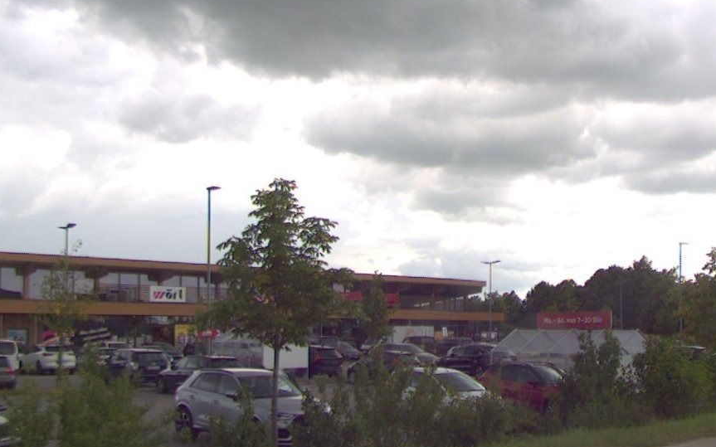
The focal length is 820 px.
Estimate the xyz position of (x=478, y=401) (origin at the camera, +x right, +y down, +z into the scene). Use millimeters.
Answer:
(1980, 2806, 13154)

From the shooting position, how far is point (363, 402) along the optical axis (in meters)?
12.7

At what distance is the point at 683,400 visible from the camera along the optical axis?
17.2 m

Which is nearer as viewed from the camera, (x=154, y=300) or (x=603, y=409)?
(x=603, y=409)

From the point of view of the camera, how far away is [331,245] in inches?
553

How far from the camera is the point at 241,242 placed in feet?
44.8

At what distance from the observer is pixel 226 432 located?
38.5ft

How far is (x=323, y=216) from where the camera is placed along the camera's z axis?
13587 millimetres

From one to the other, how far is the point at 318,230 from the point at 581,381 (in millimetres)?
7233

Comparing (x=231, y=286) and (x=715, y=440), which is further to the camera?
(x=231, y=286)

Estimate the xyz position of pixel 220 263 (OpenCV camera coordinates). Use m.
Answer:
(-2.18, 0.63, 13.42)

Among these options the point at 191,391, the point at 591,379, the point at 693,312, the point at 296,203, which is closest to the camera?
the point at 296,203

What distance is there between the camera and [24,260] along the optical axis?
229ft

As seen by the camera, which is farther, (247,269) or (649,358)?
(649,358)

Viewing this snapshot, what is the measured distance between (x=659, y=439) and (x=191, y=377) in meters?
11.1

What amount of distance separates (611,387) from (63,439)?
11.1 metres

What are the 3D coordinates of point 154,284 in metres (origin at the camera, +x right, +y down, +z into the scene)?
(-16.27, 4.79, 67.87)

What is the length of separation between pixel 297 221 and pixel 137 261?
6236 cm

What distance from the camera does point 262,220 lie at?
13657 mm

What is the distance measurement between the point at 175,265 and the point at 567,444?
6790cm

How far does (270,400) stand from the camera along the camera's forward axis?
16648 mm

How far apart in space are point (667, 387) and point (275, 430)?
355 inches

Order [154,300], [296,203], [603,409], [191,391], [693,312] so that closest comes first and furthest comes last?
[296,203] < [603,409] < [191,391] < [693,312] < [154,300]
